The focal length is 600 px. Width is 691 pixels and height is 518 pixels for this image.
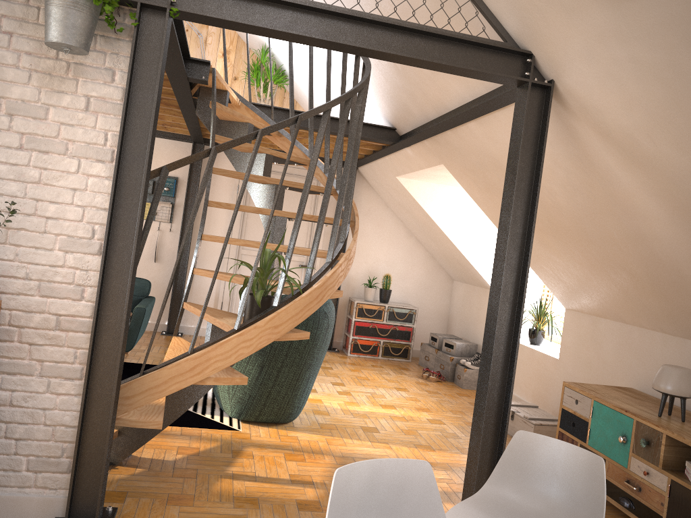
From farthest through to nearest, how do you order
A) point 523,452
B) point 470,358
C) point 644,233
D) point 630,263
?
point 470,358
point 630,263
point 644,233
point 523,452

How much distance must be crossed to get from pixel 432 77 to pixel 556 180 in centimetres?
109

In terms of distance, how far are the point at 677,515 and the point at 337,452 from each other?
2.00 m

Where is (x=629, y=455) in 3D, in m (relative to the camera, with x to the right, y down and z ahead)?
(1.68, 1.32, 3.55)

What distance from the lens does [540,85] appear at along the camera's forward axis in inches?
120

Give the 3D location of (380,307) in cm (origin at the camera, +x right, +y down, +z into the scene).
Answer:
(44, 92, 749)

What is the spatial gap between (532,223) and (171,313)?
533 centimetres

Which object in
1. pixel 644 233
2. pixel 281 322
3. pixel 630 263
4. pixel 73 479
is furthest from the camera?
pixel 630 263

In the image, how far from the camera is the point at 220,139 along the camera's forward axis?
4.11 metres

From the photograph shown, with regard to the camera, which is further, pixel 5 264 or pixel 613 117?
pixel 613 117

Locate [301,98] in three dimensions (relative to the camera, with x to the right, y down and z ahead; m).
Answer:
(-0.54, -1.65, 7.30)

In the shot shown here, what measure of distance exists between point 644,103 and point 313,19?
1.56 metres

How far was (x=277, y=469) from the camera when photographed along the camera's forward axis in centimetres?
360

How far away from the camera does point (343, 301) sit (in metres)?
7.79

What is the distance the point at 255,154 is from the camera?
3082mm

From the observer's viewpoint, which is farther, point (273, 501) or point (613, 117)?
point (273, 501)

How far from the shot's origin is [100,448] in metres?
2.70

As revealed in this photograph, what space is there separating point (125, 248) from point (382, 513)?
1714 mm

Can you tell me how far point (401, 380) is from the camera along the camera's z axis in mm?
6499

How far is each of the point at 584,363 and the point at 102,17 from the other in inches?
174

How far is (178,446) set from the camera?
3.76 meters

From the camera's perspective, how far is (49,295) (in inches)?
106

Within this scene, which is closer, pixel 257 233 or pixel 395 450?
pixel 395 450
